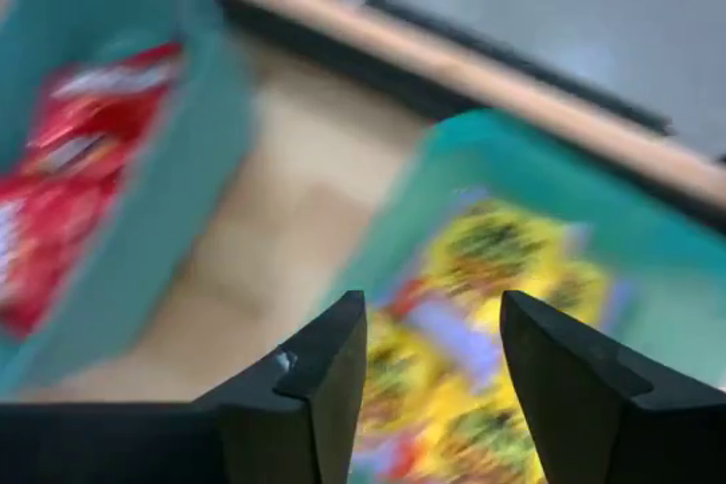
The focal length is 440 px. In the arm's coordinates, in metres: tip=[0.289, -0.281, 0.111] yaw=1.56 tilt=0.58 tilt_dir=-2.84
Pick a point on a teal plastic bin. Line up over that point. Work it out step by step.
Teal plastic bin: at (697, 277)
Where the gripper would land: (465, 317)
Error right in the image ≈ 0.085 m
Error up in the image ≈ 0.014 m
Image right, in the arm's axes = (cos(yaw), sin(yaw)) = (cos(1.56), sin(1.56)) = (0.011, 1.000)
Image up, in the arm's axes = (-sin(yaw), cos(yaw)) = (-1.000, 0.011)
Move = error right × image right + error up × image up = 0.085 × (0.011, 1.000) + 0.014 × (-1.000, 0.011) = (-0.013, 0.085) m
Target = tip + move = (0.289, -0.281) + (-0.013, 0.085) = (0.276, -0.196) m
Length of the move = √((-0.013)² + 0.085²) = 0.086 m
Lined up already (within 0.02 m)? 0.086 ≥ 0.02, so no
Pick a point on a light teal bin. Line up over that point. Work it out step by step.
Light teal bin: at (51, 32)
Where the gripper would land: (465, 317)
Error right in the image ≈ -0.218 m
Error up in the image ≈ 0.151 m
Image right, in the arm's axes = (cos(yaw), sin(yaw)) = (cos(1.56), sin(1.56)) = (0.011, 1.000)
Image up, in the arm's axes = (-sin(yaw), cos(yaw)) = (-1.000, 0.011)
Move = error right × image right + error up × image up = -0.218 × (0.011, 1.000) + 0.151 × (-1.000, 0.011) = (-0.153, -0.216) m
Target = tip + move = (0.289, -0.281) + (-0.153, -0.216) = (0.136, -0.497) m
Length of the move = √((-0.153)² + (-0.216)²) = 0.265 m
Lined up already (within 0.02 m)? 0.265 ≥ 0.02, so no
